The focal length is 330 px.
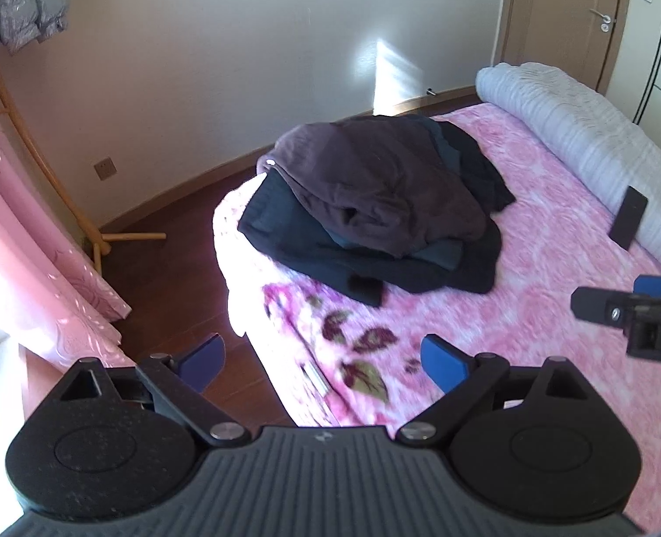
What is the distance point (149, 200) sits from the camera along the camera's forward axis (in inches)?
52.53

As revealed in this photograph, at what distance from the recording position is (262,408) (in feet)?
2.937

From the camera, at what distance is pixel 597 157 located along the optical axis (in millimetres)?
591

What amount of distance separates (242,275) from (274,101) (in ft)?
3.517

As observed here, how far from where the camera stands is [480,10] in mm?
1341

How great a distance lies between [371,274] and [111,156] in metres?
1.242

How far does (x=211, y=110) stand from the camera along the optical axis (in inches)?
47.24

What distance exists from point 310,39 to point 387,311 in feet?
4.146

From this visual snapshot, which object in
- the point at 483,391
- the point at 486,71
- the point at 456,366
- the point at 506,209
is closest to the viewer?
the point at 483,391

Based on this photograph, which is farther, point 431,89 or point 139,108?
point 431,89

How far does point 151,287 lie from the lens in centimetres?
115.4

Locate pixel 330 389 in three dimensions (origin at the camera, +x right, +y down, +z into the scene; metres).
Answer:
(0.000, 0.168, 0.430)

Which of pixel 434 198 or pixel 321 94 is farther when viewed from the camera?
pixel 321 94

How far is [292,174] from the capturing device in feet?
1.789

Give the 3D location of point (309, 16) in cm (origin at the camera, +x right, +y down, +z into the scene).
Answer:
(-8.5, -105.8, 106.7)

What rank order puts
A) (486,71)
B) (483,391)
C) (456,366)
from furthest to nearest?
1. (486,71)
2. (456,366)
3. (483,391)

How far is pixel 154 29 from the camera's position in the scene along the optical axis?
80.8cm

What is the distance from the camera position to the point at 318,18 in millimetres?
1090

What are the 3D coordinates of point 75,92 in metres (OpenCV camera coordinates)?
(-0.946, -0.652, 0.791)

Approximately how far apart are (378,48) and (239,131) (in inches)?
31.60

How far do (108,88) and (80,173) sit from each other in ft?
1.281

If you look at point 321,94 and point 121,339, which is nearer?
point 121,339

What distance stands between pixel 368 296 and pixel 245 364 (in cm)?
65.2
